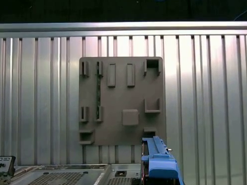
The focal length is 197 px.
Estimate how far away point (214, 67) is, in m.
0.50
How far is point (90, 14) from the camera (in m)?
1.33
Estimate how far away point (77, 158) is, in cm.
47.9
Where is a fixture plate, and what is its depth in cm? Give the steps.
Position in the image: (122, 101)
Opposite edges: (121, 57), (122, 145)
Span in the image = √((122 - 121)² + (145 - 57)²) = 88 px
Actual span ≈ 21.5 cm
Depth = focal length · actual span / span in the image = 197 · 21.5 / 88 = 48.1 cm
